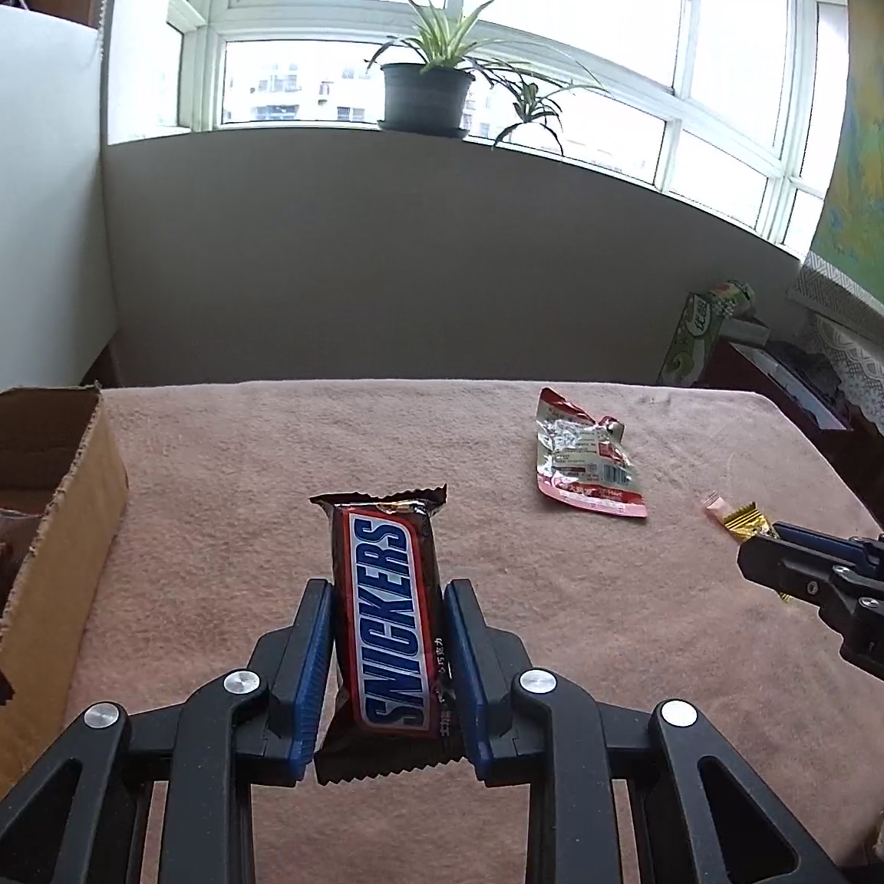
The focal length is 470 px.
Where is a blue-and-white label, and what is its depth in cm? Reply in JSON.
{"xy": [387, 617], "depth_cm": 10.6}
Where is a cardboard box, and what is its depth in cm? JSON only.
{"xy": [34, 450], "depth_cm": 21.3}
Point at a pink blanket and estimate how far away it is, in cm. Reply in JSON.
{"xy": [648, 613], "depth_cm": 20.9}
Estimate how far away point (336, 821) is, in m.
0.129
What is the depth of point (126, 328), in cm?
69.4
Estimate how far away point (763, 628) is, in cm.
19.8
